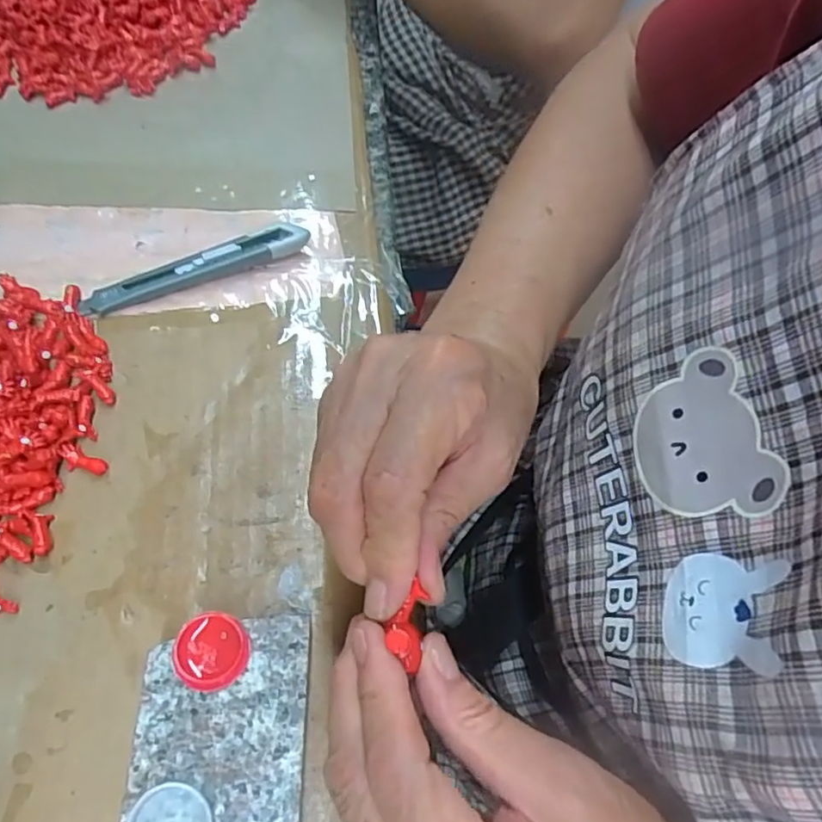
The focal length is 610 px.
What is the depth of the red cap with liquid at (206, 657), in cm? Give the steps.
Edges: (211, 612), (211, 692)
Real size parallel to the image plane ≈ 3.0 cm
Size in pixels = 692 − 612 = 80 px
Depth = focal length × real size ÷ size in pixels = 610 × 3.0 ÷ 80 = 22.9 cm
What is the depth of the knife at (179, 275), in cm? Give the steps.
Edges: (79, 306), (309, 233)
Real size parallel to the image plane ≈ 13.0 cm
Size in pixels = √((309 − 79)² + (306 − 233)²) = 241 px
Depth = focal length × real size ÷ size in pixels = 610 × 13.0 ÷ 241 = 32.9 cm
